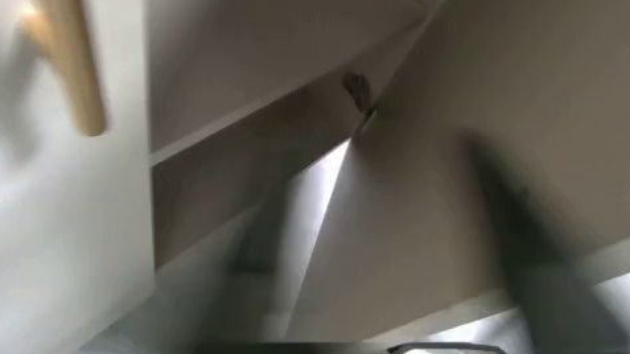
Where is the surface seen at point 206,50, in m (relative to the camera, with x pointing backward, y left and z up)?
(-0.393, 0.097, 0.115)

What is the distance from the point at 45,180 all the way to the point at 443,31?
447 millimetres

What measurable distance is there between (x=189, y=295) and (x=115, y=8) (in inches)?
22.56

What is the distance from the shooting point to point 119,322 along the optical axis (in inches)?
24.63

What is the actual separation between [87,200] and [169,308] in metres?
0.43

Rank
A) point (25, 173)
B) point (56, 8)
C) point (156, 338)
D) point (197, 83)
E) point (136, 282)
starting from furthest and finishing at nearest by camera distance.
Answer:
point (156, 338) → point (136, 282) → point (197, 83) → point (25, 173) → point (56, 8)

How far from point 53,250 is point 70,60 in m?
0.20

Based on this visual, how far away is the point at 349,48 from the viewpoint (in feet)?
1.49

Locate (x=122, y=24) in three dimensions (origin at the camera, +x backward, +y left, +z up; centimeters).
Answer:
(-17.6, 7.7, 6.1)

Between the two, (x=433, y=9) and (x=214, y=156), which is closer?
(x=433, y=9)

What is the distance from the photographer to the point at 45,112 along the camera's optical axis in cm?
18.9

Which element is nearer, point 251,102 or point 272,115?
point 251,102

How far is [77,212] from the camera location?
0.914ft

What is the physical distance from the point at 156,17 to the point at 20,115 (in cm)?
24.4

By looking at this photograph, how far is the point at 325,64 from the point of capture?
0.43 meters

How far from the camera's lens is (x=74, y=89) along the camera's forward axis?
6.00 inches

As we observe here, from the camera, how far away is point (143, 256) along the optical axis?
41.5 cm

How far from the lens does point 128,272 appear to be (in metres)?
0.42

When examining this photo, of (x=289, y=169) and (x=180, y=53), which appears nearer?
(x=180, y=53)

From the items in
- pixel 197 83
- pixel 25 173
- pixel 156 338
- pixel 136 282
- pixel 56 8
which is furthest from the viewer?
pixel 156 338

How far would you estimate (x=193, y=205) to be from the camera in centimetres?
60.9

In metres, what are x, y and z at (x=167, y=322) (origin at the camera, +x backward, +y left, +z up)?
(-0.645, 0.212, -0.210)

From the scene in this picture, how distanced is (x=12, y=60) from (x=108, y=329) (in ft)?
1.81
